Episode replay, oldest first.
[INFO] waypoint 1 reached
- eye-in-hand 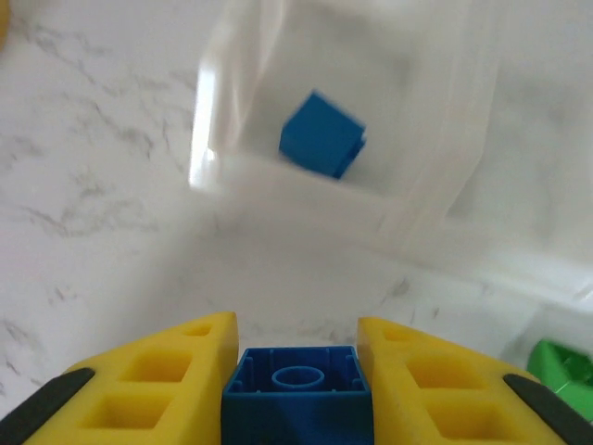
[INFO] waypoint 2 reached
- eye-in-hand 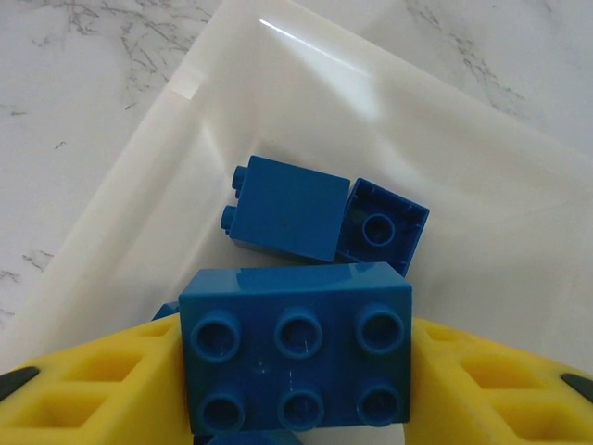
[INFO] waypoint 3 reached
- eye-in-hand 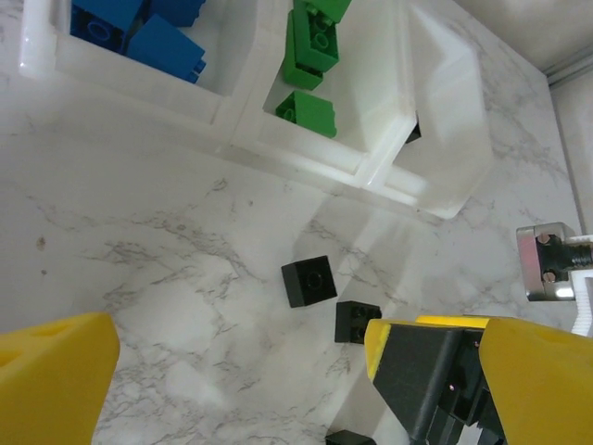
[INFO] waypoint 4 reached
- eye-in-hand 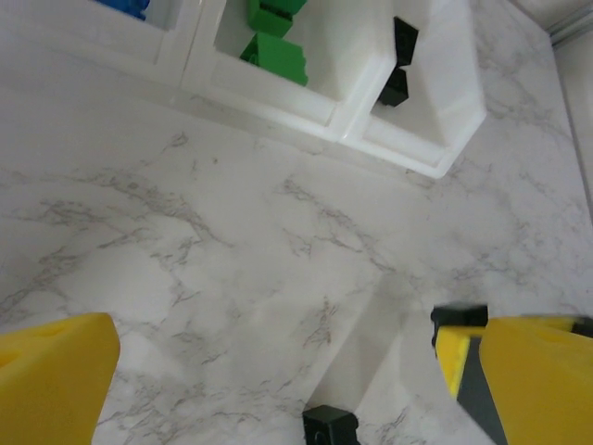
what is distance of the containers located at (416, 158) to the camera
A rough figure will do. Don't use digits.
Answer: Thirty-one centimetres
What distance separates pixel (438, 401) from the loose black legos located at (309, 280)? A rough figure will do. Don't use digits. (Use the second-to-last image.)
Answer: Eleven centimetres
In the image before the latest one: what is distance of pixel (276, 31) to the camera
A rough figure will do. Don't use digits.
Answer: Twenty-three centimetres
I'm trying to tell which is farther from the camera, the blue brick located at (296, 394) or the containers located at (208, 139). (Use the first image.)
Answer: The containers
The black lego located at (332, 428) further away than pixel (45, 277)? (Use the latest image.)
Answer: Yes
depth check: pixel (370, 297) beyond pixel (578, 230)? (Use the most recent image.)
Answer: No
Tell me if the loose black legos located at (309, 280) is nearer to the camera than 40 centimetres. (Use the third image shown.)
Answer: Yes
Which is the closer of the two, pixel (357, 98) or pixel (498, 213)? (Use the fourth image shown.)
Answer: Pixel (357, 98)
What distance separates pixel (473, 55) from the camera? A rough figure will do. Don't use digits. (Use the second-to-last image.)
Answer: Thirty-eight centimetres
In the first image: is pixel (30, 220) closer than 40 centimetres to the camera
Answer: Yes
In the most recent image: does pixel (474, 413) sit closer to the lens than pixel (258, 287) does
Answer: Yes
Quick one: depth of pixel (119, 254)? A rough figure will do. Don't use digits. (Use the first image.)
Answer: Twenty-one centimetres
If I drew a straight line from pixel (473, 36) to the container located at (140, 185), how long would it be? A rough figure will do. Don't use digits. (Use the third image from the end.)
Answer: Nineteen centimetres
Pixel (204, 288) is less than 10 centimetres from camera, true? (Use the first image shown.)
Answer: No
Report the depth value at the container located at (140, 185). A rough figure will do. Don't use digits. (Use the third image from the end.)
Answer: Eight centimetres
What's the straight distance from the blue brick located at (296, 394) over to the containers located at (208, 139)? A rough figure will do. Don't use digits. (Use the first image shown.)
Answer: Thirteen centimetres
